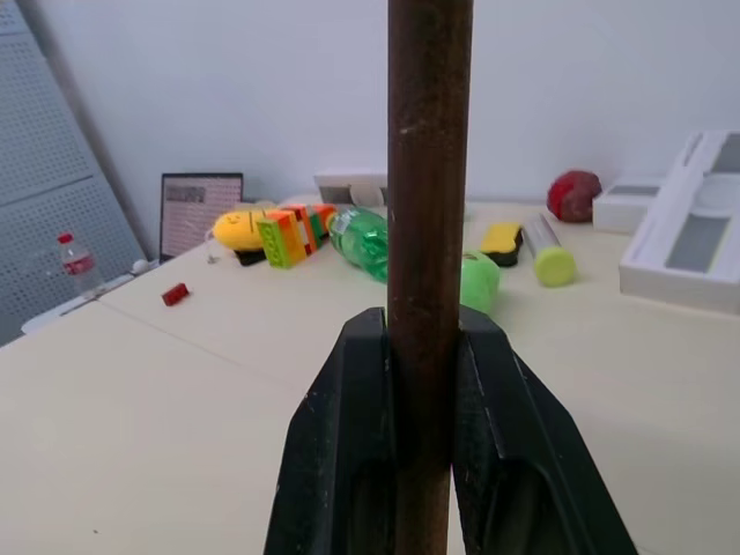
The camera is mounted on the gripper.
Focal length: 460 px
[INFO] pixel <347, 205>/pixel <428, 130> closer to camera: pixel <428, 130>
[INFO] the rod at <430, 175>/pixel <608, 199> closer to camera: rod at <430, 175>
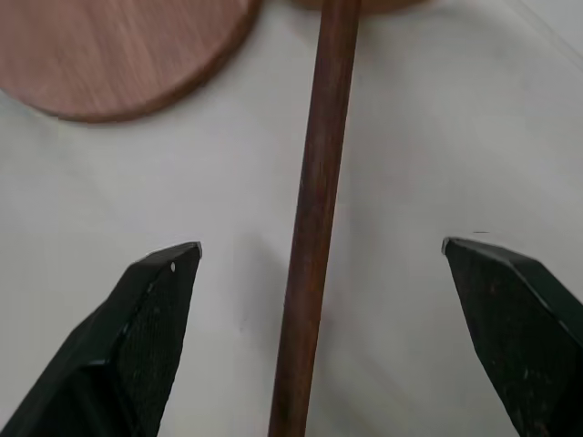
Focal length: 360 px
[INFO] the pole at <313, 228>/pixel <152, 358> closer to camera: pixel <152, 358>
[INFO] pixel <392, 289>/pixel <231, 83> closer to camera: pixel <392, 289>
